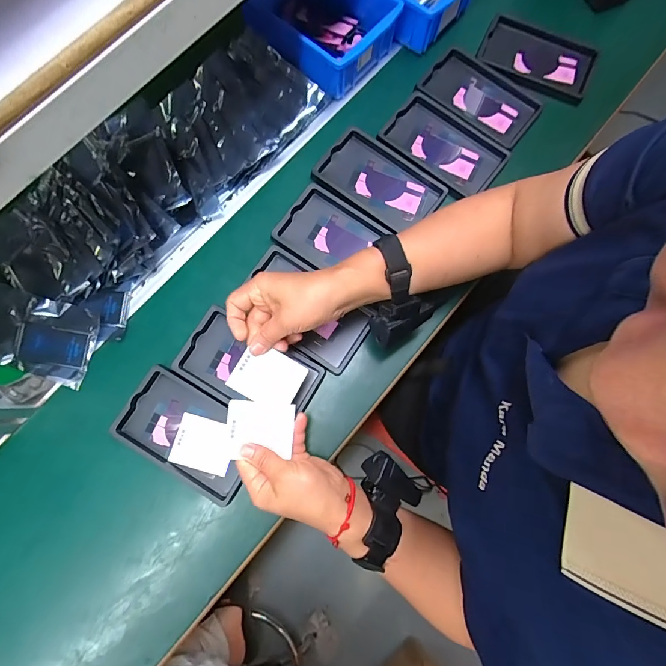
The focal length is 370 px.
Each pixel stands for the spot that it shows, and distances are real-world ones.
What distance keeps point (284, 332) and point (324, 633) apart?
1017mm

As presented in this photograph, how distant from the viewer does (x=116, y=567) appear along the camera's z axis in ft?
1.304

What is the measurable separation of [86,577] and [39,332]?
282 millimetres

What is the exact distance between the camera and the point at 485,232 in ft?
1.218

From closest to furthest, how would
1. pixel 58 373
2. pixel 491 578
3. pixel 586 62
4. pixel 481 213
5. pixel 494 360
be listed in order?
pixel 491 578 → pixel 494 360 → pixel 481 213 → pixel 58 373 → pixel 586 62

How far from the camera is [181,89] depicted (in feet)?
1.620

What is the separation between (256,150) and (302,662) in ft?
3.702

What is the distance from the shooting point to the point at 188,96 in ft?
1.629

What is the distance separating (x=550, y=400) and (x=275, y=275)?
0.251 m

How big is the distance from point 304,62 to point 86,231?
14.04 inches

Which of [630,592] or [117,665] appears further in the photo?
[117,665]

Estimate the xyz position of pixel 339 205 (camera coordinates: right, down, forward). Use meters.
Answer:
(0.009, -0.166, 0.480)

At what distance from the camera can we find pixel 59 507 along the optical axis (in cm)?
41.1

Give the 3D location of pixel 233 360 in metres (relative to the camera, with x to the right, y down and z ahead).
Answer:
(-0.119, 0.033, 0.442)

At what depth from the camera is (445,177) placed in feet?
1.619

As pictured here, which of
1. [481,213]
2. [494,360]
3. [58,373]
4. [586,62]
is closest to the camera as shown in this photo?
[494,360]

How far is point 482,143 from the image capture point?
1.655 ft

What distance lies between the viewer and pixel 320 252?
1.546 ft

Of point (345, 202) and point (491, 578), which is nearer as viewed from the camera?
point (491, 578)

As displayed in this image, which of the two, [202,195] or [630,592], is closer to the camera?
[630,592]

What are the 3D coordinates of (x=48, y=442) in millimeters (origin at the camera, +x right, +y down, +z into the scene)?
(-326, 125, 423)

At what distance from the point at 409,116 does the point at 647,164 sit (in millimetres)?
336

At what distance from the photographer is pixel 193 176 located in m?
0.479
